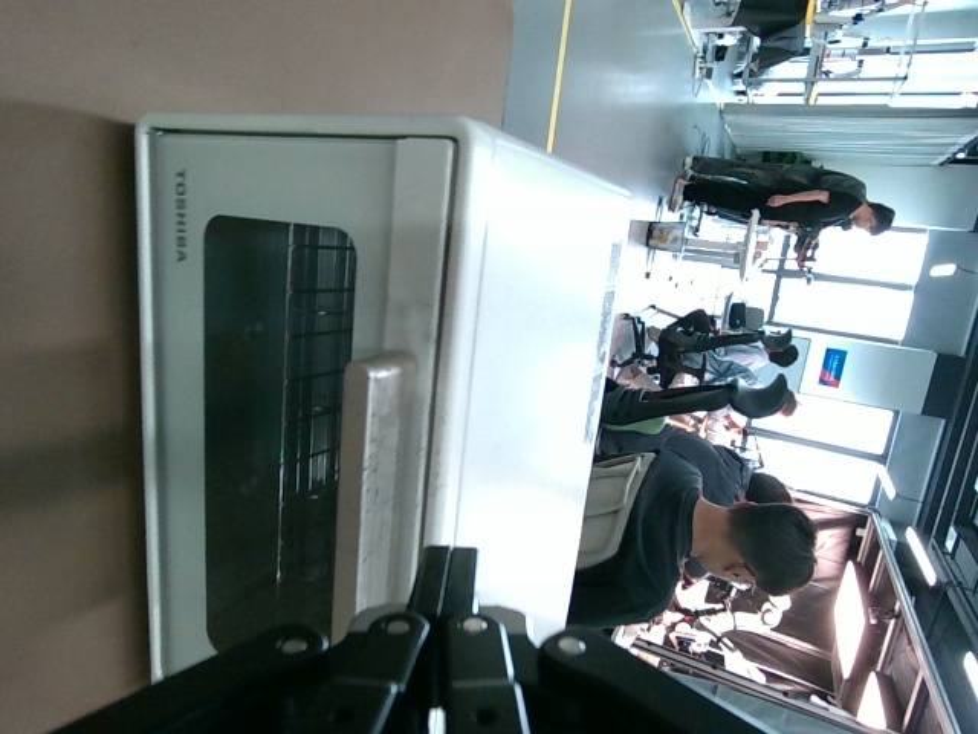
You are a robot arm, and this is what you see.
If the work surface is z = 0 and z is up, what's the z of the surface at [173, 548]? around 40 millimetres
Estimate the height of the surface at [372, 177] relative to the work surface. around 168 millimetres
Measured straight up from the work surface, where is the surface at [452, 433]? around 208 millimetres
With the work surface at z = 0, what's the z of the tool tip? around 244 millimetres
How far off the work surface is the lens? around 308 millimetres
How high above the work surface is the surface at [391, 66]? around 0 millimetres
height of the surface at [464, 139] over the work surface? around 204 millimetres
